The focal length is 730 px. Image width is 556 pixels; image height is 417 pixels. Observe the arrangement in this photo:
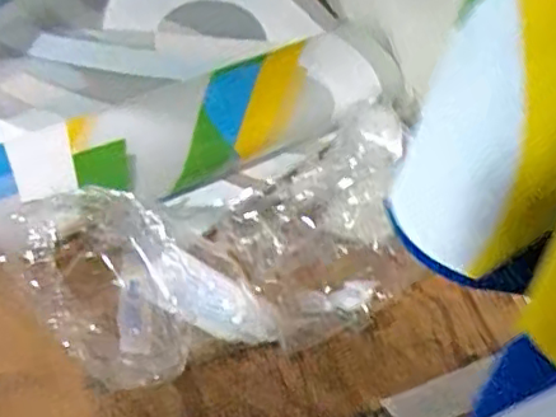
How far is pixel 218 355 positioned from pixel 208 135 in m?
0.262

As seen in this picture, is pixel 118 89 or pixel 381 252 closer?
pixel 381 252

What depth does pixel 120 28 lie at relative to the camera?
3.380ft

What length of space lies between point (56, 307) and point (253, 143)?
30.0cm

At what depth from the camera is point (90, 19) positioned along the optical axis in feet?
3.327

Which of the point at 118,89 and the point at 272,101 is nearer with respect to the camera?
the point at 272,101

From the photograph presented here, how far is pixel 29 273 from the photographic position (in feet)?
2.226

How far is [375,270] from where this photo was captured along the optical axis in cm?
72.5

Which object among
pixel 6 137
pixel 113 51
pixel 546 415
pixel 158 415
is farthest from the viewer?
pixel 113 51

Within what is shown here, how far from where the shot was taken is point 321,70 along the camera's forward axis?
90.2 centimetres

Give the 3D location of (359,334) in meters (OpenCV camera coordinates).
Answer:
(0.076, 0.118, 0.674)

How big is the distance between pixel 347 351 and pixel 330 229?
142 mm

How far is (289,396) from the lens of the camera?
63.0 cm

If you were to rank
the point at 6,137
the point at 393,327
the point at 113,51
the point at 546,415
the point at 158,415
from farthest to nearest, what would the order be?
the point at 113,51, the point at 6,137, the point at 393,327, the point at 158,415, the point at 546,415

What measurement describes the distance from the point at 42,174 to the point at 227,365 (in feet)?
1.269

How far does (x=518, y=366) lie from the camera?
0.965ft

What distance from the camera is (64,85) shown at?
38.15 inches

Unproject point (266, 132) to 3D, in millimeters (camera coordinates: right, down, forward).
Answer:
(-13, -90, 861)

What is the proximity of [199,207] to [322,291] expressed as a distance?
0.599 ft

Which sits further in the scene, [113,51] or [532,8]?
[113,51]

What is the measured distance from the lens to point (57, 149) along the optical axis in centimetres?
85.5

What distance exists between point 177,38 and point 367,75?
28.2 centimetres

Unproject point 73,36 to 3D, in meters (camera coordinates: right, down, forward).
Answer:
(-0.279, -0.235, 1.001)
